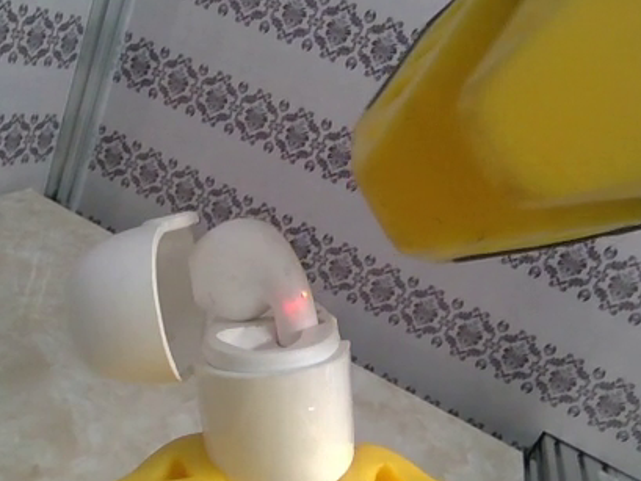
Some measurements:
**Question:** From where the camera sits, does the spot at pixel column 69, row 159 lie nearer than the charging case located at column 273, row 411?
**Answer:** no

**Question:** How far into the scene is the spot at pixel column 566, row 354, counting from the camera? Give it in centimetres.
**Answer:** I'd estimate 74.1 centimetres.

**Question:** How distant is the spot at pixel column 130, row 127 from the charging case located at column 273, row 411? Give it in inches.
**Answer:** roughly 32.7 inches

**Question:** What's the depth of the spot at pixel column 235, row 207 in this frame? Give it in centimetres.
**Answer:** Close to 82.3 centimetres.

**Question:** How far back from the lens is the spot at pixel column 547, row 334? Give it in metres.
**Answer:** Maybe 0.743 metres.

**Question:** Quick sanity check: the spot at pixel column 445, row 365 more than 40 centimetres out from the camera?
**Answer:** yes

